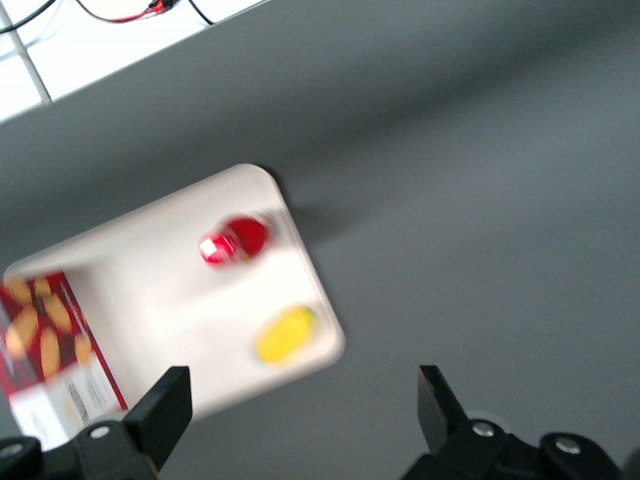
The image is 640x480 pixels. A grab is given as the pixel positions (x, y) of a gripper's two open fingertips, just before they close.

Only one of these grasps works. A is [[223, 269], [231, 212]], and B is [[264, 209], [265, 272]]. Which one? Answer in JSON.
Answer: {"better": "A", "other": "slips"}

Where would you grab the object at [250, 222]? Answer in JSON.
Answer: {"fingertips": [[236, 211], [237, 270]]}

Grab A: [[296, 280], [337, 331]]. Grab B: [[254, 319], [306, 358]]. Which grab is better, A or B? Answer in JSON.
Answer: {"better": "B", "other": "slips"}

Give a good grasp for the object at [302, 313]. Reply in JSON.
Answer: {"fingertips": [[269, 313], [304, 349]]}

